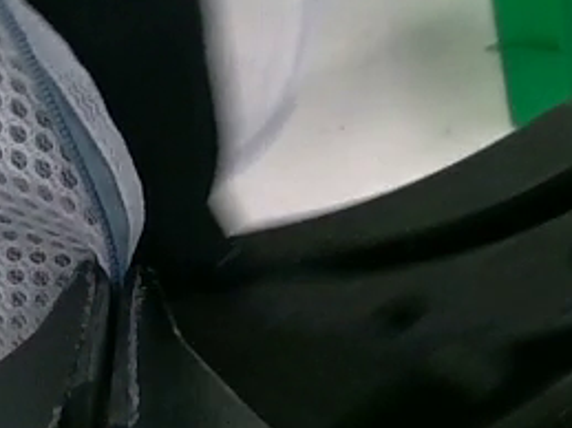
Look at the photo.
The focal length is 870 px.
**Question:** So which is further, pixel column 142, row 382 or pixel column 102, row 3?
**Answer:** Pixel column 102, row 3

**Question:** How far away does pixel column 294, row 351 sit from the point where this was shot?
**Answer:** ~150 millimetres

**Question:** What's the depth to pixel column 376, row 292?
**Answer:** ~156 millimetres

**Question:** I'd like the distance from the camera to pixel column 272, row 393.
**Answer:** ~148 millimetres

**Question:** How far back from the lens is pixel column 124, row 221?
**Answer:** ~140 millimetres

**Question:** Report the point-to-point distance between pixel column 436, row 107 and pixel column 124, row 221.
**Answer:** ~297 millimetres

**Question:** Guess how far pixel column 436, row 107 is from the lens.
**Answer:** ~417 millimetres

